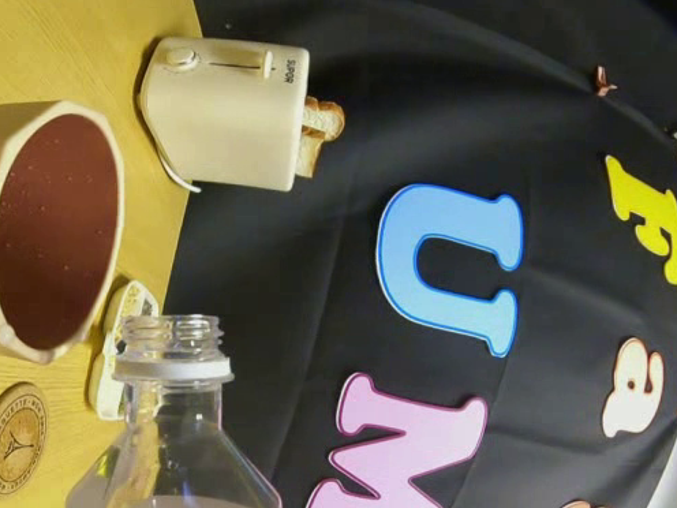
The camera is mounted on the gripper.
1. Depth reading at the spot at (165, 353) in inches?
3.8 inches
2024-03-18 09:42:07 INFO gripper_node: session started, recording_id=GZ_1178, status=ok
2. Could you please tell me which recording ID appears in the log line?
The recording ID in the log line is GZ_1178.
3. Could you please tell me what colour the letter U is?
The letter U is light blue with a darker blue edge.
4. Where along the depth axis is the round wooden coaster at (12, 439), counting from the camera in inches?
8.0 inches
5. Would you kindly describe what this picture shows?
This sideways view shows a toaster with bread, a beige bowl with a reddish-brown inside, a round wooden coaster and a small whitish object on a wooden table, with a clear open bottle in the foreground and colourful letters on a black cloth backdrop.
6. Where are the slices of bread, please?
In the toaster.
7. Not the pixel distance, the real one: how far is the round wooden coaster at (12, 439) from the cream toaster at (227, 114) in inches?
14.4 inches
